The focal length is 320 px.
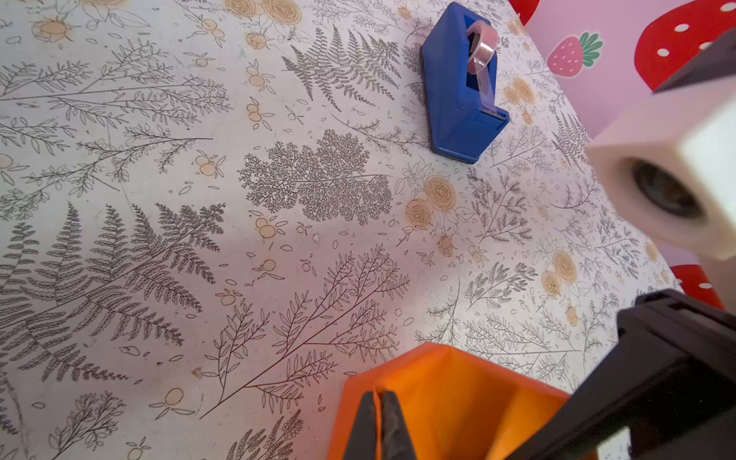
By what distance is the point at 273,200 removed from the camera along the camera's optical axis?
248mm

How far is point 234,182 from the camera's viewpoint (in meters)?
0.240

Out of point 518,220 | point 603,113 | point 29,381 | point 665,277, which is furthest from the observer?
point 603,113

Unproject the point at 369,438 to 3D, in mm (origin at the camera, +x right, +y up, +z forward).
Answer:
(0, -44, 75)

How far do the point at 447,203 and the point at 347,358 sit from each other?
17.0 centimetres

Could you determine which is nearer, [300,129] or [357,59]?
[300,129]

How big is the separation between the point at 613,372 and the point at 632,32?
23.48 inches

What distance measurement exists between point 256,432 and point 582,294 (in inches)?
13.98

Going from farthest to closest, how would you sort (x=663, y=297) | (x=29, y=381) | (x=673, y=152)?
(x=29, y=381)
(x=663, y=297)
(x=673, y=152)

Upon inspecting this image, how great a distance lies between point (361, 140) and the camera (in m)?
0.305

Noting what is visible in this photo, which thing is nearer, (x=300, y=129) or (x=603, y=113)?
(x=300, y=129)

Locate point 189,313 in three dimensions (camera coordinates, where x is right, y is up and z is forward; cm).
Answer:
(-10.7, -4.7, 20.2)

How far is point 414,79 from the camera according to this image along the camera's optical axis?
0.371 m

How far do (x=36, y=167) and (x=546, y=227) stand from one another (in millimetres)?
445

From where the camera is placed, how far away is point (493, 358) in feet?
0.927

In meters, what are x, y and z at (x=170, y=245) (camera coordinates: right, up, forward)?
(-0.123, -0.009, 0.210)

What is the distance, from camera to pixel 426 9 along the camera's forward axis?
43.6cm

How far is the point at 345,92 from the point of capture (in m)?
0.316

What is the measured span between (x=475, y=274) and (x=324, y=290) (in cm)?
14.9

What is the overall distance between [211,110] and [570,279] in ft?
1.296

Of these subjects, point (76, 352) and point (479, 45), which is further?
point (479, 45)

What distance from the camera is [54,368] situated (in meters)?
0.171

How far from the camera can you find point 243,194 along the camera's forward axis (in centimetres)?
24.0
